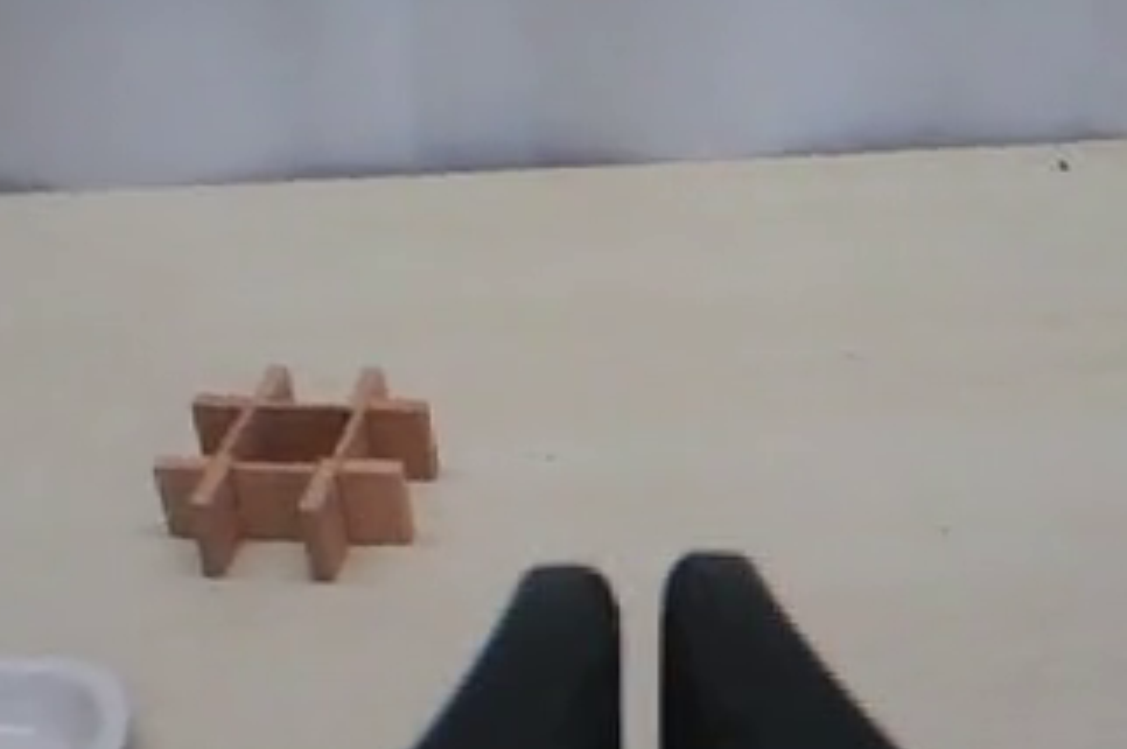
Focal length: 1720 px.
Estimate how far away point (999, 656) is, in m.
0.433
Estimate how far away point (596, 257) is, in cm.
64.9
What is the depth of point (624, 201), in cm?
69.0
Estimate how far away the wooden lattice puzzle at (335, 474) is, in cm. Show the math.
Real size ≈ 8.3 cm
Edges: (155, 474), (435, 474)
Size in the image = 435 - 155 = 280 px
Distance from the camera = focal length * real size / size in the image = 1720 * 8.3 / 280 = 51.0 cm
